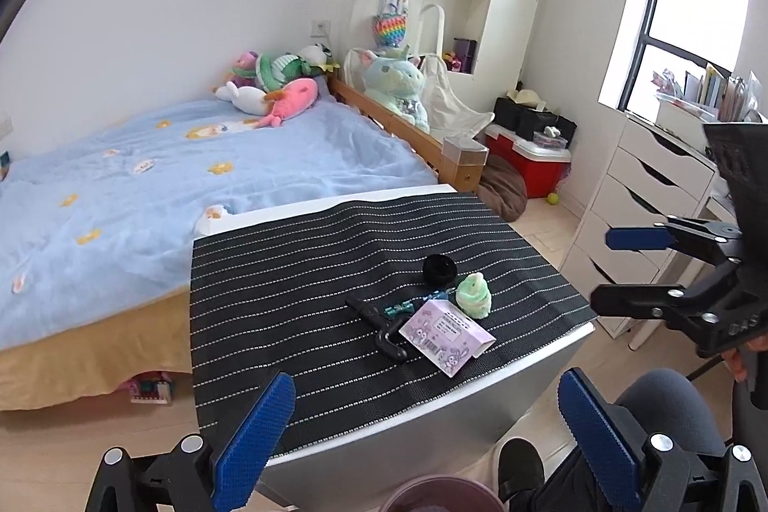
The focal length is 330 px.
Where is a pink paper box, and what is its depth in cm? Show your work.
Pixel: (447, 339)
Endpoints: (418, 310), (471, 357)
Apparent size = sqrt((471 - 418)^2 + (357 - 310)^2) = 71 px
Actual size ≈ 6.3 cm
Distance from the camera = focal length * actual size / apparent size = 330 * 6.3 / 71 = 29.3 cm
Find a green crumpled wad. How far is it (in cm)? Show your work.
Pixel: (473, 296)
Endpoints: (465, 277), (480, 319)
Apparent size = sqrt((480 - 465)^2 + (319 - 277)^2) = 45 px
Actual size ≈ 4.4 cm
Distance from the camera = focal length * actual size / apparent size = 330 * 4.4 / 45 = 32.3 cm
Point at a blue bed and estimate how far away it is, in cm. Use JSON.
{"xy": [155, 189], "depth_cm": 54.4}
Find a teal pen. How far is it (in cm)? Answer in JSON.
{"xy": [403, 307], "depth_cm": 30.8}
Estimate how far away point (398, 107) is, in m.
1.106
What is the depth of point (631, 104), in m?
1.378
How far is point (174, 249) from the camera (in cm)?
41.9
